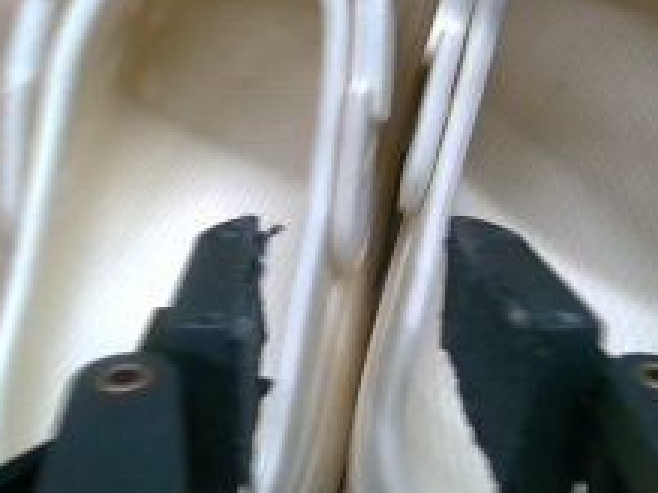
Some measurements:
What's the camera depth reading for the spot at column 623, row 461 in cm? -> About 6.5 cm from the camera.
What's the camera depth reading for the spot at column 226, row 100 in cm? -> About 21.3 cm from the camera.
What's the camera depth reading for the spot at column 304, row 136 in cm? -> About 21.3 cm from the camera.
